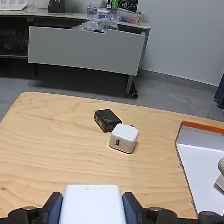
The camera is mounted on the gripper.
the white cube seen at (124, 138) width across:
3.7 centimetres
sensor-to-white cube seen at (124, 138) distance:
31.2 centimetres
